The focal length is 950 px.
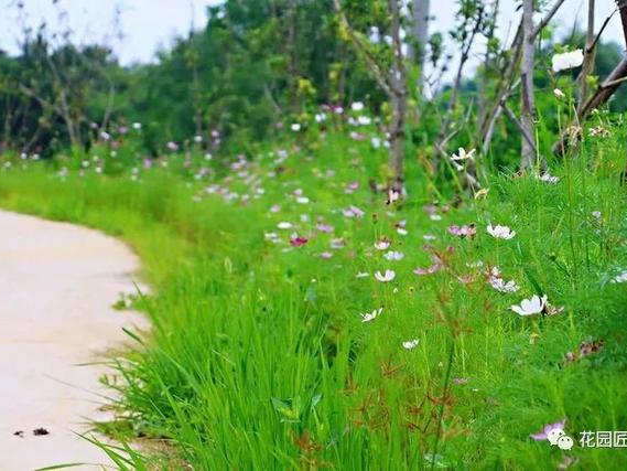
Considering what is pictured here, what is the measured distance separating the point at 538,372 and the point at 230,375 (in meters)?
1.18

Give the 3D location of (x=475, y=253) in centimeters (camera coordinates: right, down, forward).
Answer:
(48, 5, 278)

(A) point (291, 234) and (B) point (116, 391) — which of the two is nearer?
(B) point (116, 391)

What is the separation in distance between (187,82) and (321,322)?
48.4 feet

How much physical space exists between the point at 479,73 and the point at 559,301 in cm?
647

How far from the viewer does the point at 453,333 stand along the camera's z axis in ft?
5.72

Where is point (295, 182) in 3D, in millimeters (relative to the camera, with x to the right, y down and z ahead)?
(-157, -471, 8438)

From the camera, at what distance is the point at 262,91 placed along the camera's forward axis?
1708 cm

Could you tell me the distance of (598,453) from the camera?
1.70 metres

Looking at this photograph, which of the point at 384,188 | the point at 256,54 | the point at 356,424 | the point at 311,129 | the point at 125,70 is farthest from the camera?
the point at 125,70

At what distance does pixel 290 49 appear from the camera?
12.0m

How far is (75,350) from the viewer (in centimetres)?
450

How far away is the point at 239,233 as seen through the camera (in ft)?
21.7

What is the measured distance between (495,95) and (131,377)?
12.9 ft

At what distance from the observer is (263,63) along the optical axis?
1649cm

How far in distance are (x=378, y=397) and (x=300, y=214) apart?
12.4ft

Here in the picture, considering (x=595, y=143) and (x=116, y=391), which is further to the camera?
(x=116, y=391)

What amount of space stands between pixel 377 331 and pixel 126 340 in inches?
88.4

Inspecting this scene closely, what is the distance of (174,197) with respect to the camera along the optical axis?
908cm

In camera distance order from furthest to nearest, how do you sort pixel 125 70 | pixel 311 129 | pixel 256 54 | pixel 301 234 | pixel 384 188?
1. pixel 125 70
2. pixel 256 54
3. pixel 311 129
4. pixel 384 188
5. pixel 301 234

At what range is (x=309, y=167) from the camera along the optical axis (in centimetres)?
969

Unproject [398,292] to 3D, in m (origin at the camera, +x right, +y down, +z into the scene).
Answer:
(0.29, 0.19, 3.20)
